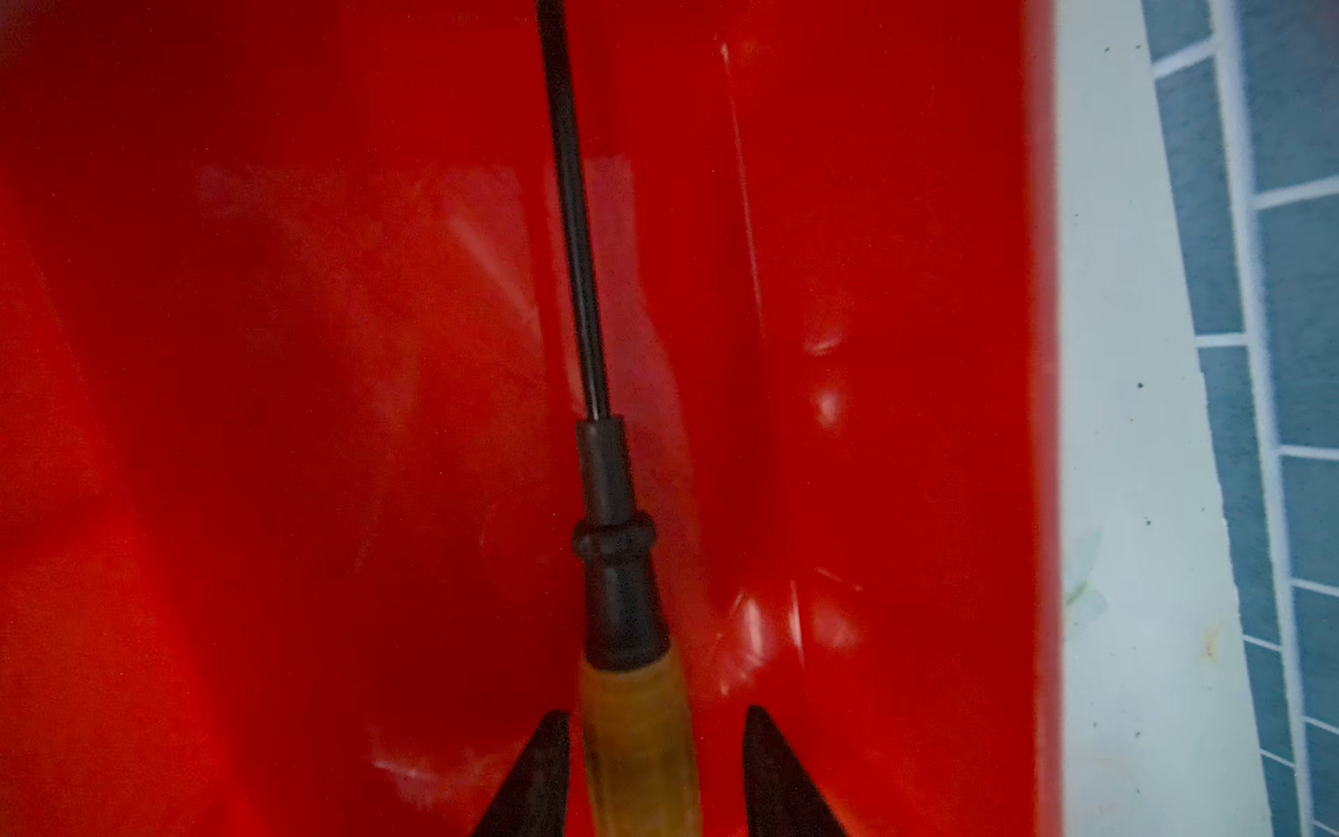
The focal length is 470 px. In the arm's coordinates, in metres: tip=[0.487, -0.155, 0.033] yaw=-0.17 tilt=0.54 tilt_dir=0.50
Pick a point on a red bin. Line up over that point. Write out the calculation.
Red bin: pixel (291, 434)
Spot straight below the gripper: (653, 712)
Gap right in the picture ~ -0.059 m
Gap up in the picture ~ 0.053 m
Picture right, in the arm's axes = (cos(yaw), sin(yaw)) = (cos(-0.17), sin(-0.17)) = (0.986, -0.169)
Picture up, in the arm's axes = (-sin(yaw), cos(yaw)) = (0.169, 0.986)
Move = gap right * picture right + gap up * picture up = -0.059 * (0.986, -0.169) + 0.053 * (0.169, 0.986) = (-0.049, 0.062) m
Target = tip + move = (0.487, -0.155) + (-0.049, 0.062) = (0.438, -0.093) m
Length of the move = sqrt((-0.049)**2 + 0.062**2) = 0.079 m
Lined up already (within 0.02 m)? 0.079 >= 0.02, so no
